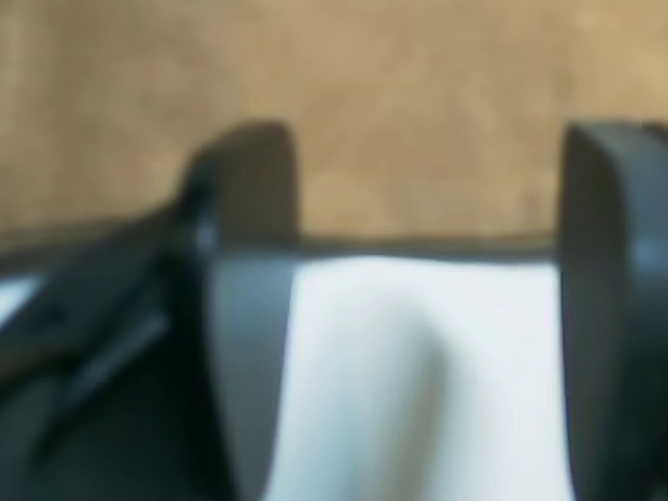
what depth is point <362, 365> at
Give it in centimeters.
14.7

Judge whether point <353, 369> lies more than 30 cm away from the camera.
No

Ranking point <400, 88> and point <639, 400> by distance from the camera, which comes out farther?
point <400, 88>

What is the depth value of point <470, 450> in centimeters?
15.1

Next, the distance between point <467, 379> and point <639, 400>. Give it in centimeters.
6.5

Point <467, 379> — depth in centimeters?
15.1

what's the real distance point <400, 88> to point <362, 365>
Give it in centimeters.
4.4

